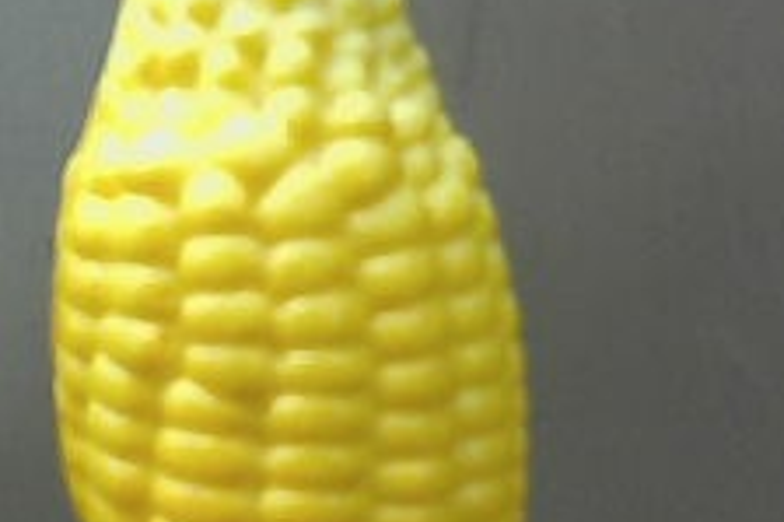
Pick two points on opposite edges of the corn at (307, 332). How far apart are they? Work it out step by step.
Physical size ~ 3.9 cm
Edges: (54, 332), (519, 332)
Apparent size = 519 - 54 = 465 px
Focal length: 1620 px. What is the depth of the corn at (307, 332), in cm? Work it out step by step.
Distance from the camera = focal length * physical size / apparent size = 1620 * 3.9 / 465 = 13.6 cm
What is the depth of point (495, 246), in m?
0.137
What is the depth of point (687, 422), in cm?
37.9
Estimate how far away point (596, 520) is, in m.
0.386
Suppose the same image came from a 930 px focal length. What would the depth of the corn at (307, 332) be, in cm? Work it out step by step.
Distance from the camera = focal length * physical size / apparent size = 930 * 3.9 / 465 = 7.8 cm
